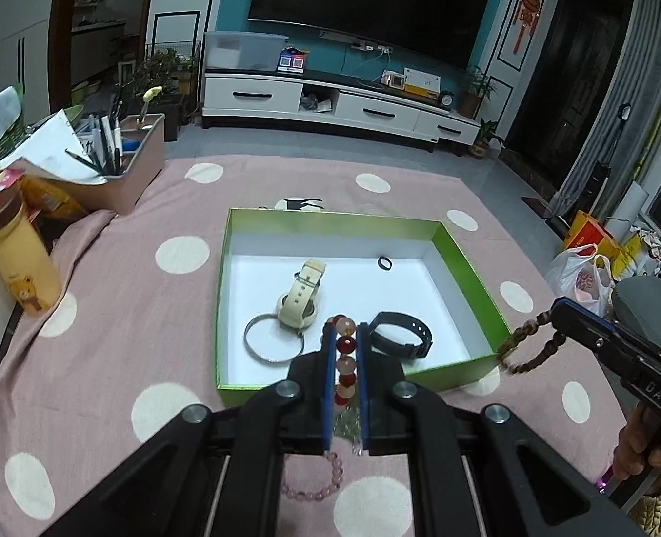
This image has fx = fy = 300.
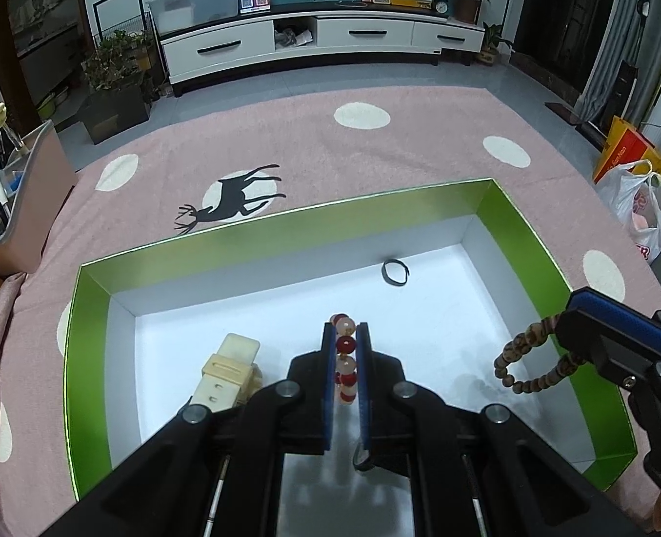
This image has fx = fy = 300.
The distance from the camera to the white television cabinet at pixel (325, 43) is 133 cm.
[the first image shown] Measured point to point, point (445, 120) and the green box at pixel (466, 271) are 204 cm apart.
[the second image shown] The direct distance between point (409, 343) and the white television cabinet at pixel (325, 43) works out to 173 cm.
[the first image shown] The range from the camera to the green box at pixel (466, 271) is 33 cm.
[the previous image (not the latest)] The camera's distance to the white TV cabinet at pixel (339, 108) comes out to 172 cm.
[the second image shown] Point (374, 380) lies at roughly 8 cm from the camera.
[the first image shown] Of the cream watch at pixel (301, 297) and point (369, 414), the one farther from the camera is the cream watch at pixel (301, 297).
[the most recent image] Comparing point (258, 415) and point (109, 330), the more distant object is point (109, 330).
